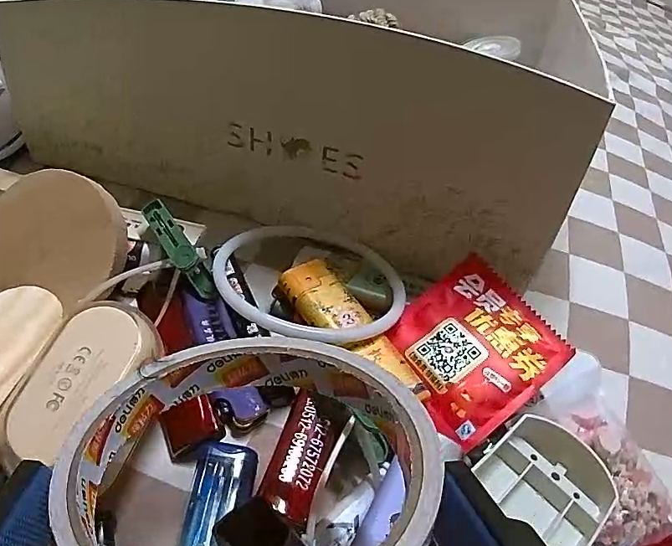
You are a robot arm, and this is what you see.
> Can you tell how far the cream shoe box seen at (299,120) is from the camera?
21.2 cm
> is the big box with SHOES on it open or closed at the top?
It is open at the top.
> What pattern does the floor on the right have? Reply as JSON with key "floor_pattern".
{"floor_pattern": "checkered"}
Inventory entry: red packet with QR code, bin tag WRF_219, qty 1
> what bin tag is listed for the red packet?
WRF_219
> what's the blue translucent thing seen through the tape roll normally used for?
Lighting a flame
